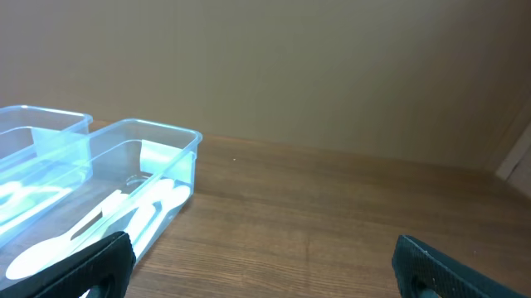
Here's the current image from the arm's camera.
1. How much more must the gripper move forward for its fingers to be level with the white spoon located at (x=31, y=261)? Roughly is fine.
13 centimeters
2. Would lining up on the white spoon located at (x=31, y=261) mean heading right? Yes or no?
no
